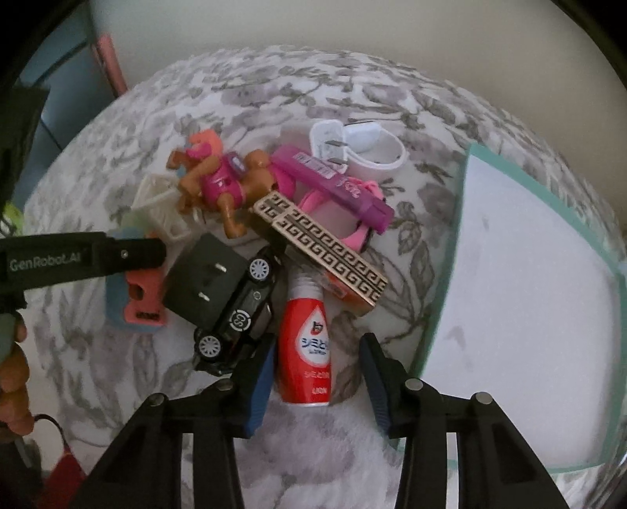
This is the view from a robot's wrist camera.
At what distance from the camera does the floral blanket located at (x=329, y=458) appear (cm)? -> Roughly 10.3 cm.
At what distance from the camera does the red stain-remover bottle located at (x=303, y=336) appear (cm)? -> Roughly 10.9 cm.
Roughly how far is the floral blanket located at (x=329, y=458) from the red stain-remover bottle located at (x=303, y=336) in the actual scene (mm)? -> Straight line: 72 mm.
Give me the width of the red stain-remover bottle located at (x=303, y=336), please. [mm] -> Something like 23 mm.
